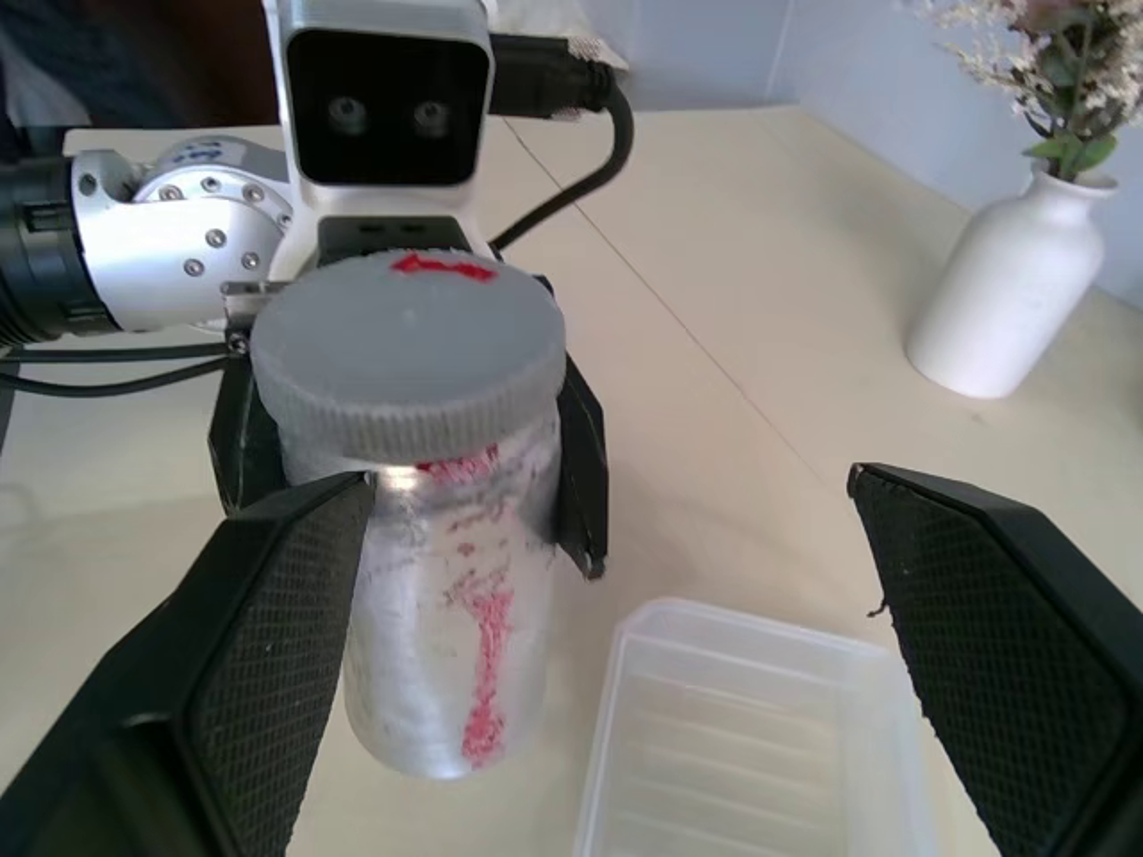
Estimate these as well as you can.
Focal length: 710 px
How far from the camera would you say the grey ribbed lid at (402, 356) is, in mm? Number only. 109
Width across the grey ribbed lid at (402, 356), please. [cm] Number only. 4.8
